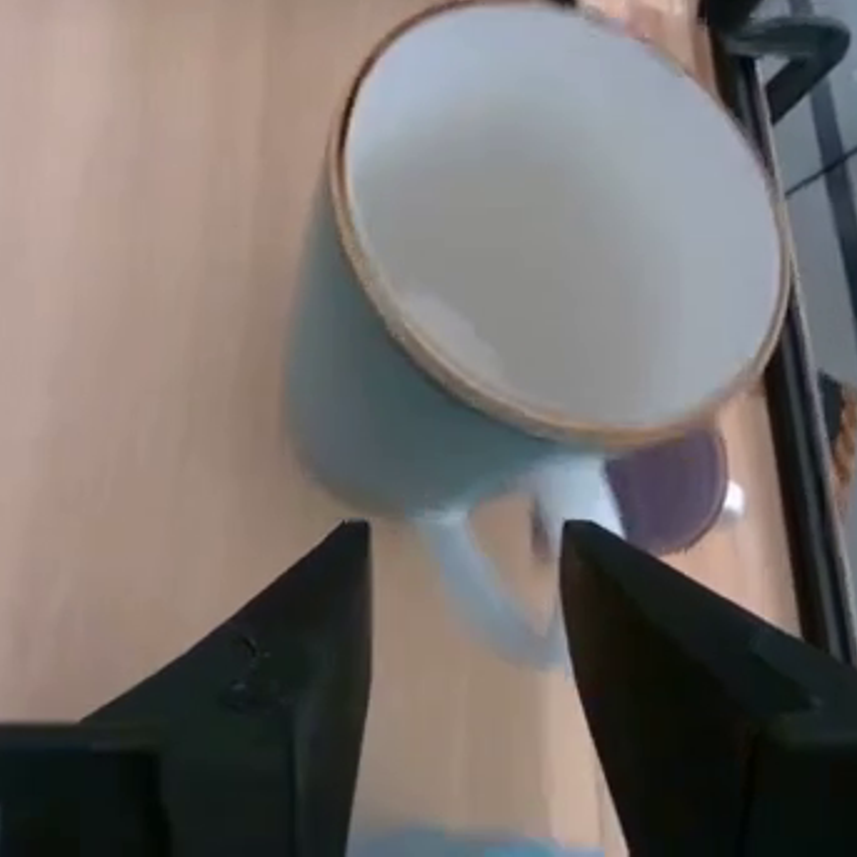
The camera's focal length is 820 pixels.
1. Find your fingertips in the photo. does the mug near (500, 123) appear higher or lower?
In the photo, the mug near (500, 123) appears higher than the fingertips.
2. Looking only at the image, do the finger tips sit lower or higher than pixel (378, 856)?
The finger tips are higher in the image.
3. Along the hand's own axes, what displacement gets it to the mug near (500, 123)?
Move the gripper 0.011 m right, 0.052 m up and 0.093 m forward.
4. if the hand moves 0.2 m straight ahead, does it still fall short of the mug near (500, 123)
No.
